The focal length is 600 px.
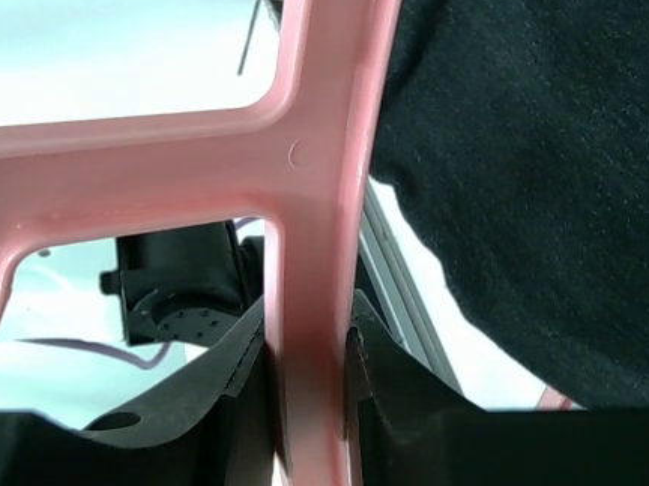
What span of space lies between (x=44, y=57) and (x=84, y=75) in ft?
0.128

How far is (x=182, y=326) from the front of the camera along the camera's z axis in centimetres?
34.4

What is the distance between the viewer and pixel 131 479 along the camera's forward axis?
0.047 m

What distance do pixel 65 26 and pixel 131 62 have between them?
6.7 cm

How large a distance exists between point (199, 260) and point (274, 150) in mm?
256

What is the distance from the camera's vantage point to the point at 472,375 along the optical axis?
27.8 centimetres

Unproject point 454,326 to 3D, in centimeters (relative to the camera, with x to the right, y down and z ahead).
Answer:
(6.3, 4.0, 28.9)

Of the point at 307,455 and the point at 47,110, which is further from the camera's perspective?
the point at 47,110

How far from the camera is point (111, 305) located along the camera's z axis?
1.173 ft

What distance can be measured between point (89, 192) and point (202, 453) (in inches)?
1.57

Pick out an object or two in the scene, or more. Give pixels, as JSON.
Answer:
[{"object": "hanger", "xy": [319, 162]}]

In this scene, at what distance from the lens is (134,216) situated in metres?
0.090

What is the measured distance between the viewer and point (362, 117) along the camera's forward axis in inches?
3.62

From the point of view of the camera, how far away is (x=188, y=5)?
0.539 m

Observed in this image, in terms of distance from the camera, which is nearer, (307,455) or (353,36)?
(353,36)

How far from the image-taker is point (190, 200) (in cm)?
9.1

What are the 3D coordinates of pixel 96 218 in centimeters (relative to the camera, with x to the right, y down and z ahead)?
(-3.3, -0.4, 8.6)
